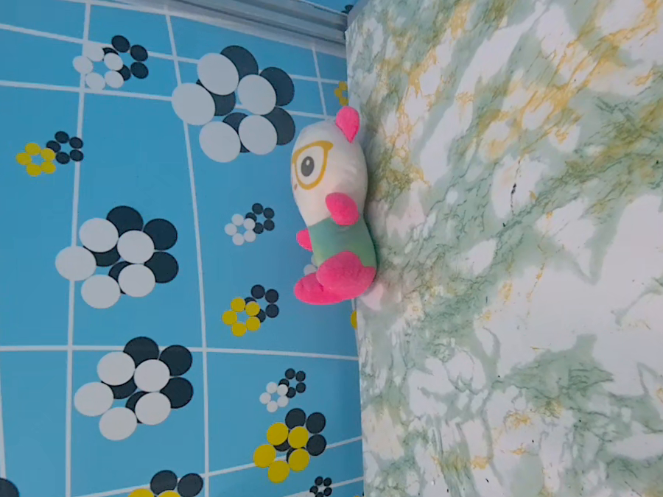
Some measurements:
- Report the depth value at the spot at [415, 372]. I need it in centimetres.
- 48.8 cm.
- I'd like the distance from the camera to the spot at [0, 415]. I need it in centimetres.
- 59.4 cm.
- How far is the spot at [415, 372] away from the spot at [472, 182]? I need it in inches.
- 7.6 in.
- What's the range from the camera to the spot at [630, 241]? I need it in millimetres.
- 251 mm.
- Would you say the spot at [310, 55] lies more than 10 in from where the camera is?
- Yes.
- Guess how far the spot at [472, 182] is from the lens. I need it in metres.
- 0.401 m.
